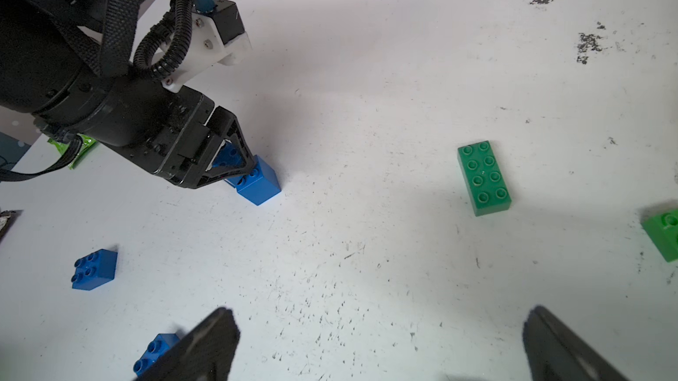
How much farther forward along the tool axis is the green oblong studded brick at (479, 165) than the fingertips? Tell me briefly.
190 millimetres ahead.
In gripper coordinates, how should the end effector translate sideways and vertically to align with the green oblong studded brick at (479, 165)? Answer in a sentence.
Move the gripper 95 millimetres to the right and 49 millimetres down.
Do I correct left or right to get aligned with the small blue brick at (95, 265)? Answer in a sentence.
I'm going with left.
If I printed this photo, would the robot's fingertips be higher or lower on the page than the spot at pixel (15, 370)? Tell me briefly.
In the photo, the robot's fingertips appear higher than the spot at pixel (15, 370).
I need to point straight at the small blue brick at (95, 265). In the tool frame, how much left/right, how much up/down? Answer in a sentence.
The in-plane displacement from the gripper axis to the small blue brick at (95, 265) amounts to 323 millimetres to the left and 165 millimetres down.
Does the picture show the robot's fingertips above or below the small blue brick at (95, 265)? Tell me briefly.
The robot's fingertips appear below the small blue brick at (95, 265) in the picture.
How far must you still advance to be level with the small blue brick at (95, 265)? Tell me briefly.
The small blue brick at (95, 265): 179 millimetres.
